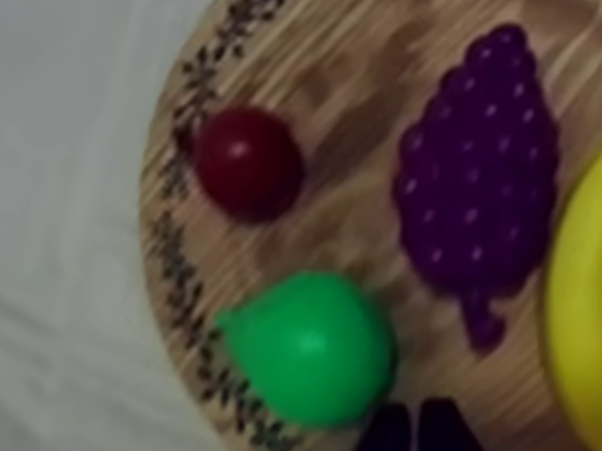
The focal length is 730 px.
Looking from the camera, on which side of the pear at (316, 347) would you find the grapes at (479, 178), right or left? Right.
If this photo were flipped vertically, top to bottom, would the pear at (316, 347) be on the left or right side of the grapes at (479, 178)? Left.
